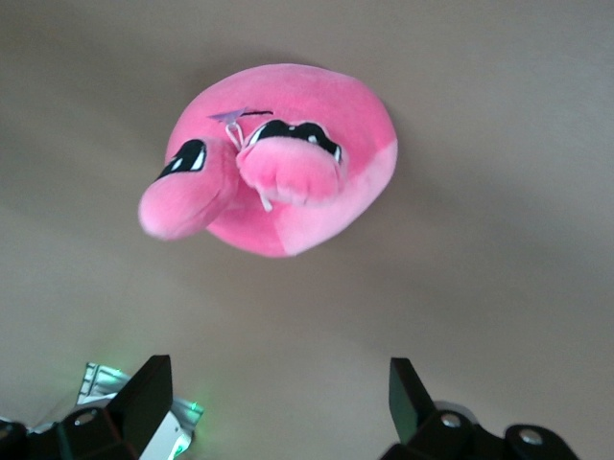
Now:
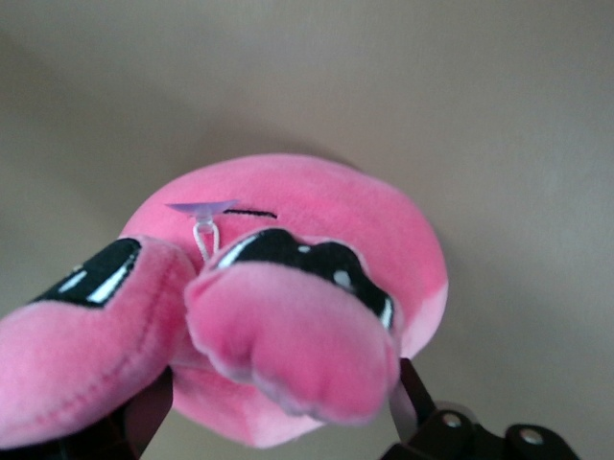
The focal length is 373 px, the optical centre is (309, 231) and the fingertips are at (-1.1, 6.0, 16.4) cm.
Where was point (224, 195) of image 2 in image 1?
[237, 105]
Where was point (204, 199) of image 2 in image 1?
[225, 109]
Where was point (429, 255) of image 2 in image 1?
[378, 122]
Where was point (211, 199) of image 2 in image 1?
[230, 109]
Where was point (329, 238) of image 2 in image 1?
[305, 120]
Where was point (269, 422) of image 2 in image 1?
[289, 232]
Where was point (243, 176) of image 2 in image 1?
[245, 89]
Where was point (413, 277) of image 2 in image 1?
[366, 138]
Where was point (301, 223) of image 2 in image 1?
[288, 115]
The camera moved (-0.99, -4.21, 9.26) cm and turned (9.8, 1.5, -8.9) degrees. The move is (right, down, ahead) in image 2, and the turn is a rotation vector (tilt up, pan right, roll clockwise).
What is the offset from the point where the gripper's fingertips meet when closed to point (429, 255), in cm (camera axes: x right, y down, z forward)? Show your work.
In image 1: (378, 122)
Lens distortion: small
Corrected for the turn = (378, 122) rotated by (-9.8, -1.5, 8.9) degrees = (377, 199)
Parallax in y = 199 - 255 = -56 px
Pixels from centre = 199 - 231 = -32 px
Depth = (focal length × move down - pixels from centre × move ahead) / parallax = (373 × (-4.21) - (-32) × 9.26) / (-56) = (-1570.33 - (-296.32)) / (-56) = -1274.01 / (-56) = 22.8 cm
Right of the camera = (x - centre x) × depth / focal length = (429 - 309) × 22.8 / 373 = 7.3 cm
Down from the camera = (y - centre y) × depth / focal length = (255 - 231) × 22.8 / 373 = 1.5 cm
Offset = (right, down, depth) - fingertips = (7.3, 1.5, 22.8) - (-1.1, 6.0, 16.4) = (8.4, -4.5, 6.4) cm
Between the fingers? no
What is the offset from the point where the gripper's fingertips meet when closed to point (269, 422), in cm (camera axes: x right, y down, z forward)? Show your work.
In image 1: (289, 232)
Lens distortion: small
Corrected for the turn = (289, 232) rotated by (-9.8, -1.5, 8.9) degrees = (274, 292)
Parallax in y = 292 - 422 = -130 px
Pixels from centre = 292 - 231 = 61 px
Depth = (focal length × move down - pixels from centre × move ahead) / parallax = (373 × (-4.21) - 61 × 9.26) / (-130) = (-1570.33 - 564.86) / (-130) = -2135.19 / (-130) = 16.4 cm
Right of the camera = (x - centre x) × depth / focal length = (269 - 309) × 16.4 / 373 = -1.8 cm
Down from the camera = (y - centre y) × depth / focal length = (422 - 231) × 16.4 / 373 = 8.4 cm
Offset = (right, down, depth) - fingertips = (-1.8, 8.4, 16.4) - (-1.1, 6.0, 16.4) = (-0.7, 2.4, 0.0) cm
Between the fingers? no
